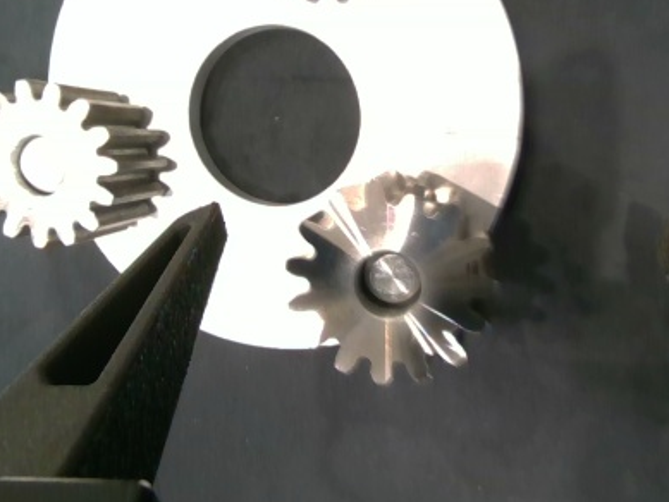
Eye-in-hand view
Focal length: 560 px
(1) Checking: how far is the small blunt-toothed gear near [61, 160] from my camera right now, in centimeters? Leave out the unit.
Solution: 14.8
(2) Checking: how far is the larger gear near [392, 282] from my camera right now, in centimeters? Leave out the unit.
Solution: 11.8
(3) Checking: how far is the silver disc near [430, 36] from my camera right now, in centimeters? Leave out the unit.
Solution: 14.6
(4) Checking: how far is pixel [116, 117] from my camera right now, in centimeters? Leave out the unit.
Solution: 15.5
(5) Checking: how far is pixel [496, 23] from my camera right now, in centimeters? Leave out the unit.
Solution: 14.2
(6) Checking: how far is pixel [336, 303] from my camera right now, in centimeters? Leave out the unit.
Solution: 12.1
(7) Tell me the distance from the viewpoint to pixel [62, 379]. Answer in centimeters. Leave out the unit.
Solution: 8.5
